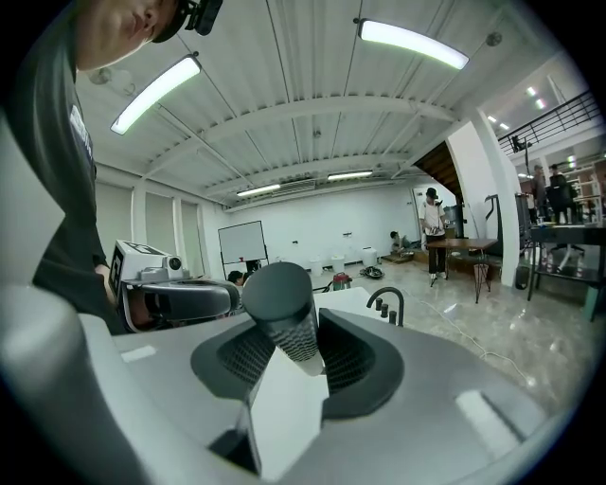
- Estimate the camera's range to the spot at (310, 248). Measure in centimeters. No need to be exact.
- 497 cm.
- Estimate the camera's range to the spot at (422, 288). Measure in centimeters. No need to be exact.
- 199 cm.
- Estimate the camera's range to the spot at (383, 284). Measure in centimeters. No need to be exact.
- 264 cm.
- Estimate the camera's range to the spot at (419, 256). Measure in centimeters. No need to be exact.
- 327 cm.
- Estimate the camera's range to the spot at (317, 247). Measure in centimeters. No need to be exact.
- 494 cm.
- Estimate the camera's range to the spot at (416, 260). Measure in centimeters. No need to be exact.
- 345 cm.
